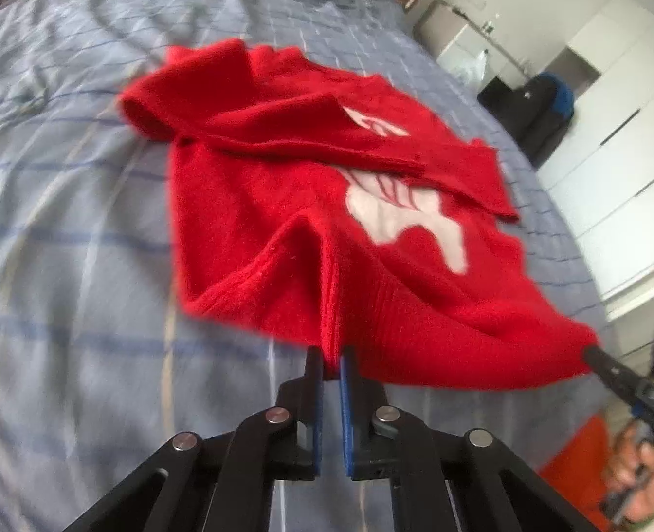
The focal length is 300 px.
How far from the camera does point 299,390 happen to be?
0.09 m

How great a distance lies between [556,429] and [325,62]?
55.4cm

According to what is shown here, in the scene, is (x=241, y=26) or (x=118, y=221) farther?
(x=241, y=26)

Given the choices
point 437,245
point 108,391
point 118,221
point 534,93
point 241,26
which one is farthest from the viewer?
point 534,93

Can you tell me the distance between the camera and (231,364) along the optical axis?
0.12 metres

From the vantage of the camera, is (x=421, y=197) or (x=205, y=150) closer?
(x=205, y=150)

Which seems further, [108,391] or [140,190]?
[140,190]

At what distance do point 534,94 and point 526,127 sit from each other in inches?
9.54

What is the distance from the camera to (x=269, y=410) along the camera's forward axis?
7.5cm

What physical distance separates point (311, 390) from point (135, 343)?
0.271 feet

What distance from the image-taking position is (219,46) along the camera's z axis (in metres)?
0.18

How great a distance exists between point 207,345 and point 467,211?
270 millimetres

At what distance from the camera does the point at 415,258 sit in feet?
0.64

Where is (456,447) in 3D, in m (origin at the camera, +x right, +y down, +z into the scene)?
(0.034, 0.047, 0.063)

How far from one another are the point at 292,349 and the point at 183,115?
15.8 cm

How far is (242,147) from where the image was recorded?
17.5cm

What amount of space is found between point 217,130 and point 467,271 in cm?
21.1

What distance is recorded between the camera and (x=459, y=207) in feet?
0.91

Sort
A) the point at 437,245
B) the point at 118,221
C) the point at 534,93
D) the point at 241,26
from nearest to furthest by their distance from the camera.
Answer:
the point at 118,221 → the point at 437,245 → the point at 241,26 → the point at 534,93

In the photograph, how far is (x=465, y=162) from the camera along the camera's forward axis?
34.6 cm

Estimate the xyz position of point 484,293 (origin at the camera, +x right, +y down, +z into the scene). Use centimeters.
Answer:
(12.6, 2.1, 21.8)

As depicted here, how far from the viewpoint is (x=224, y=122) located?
0.17 metres

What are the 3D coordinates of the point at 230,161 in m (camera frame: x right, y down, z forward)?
(-0.060, -0.065, 0.174)
